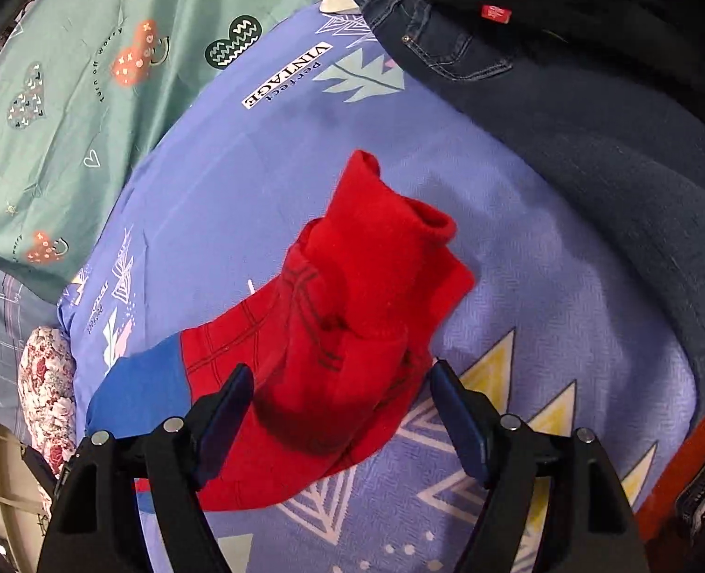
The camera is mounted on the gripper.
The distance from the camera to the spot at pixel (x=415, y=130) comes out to 204 mm.
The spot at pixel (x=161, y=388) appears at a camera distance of 228 mm.
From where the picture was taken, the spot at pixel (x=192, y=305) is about 266 mm away.
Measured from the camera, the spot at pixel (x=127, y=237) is 465 mm away.
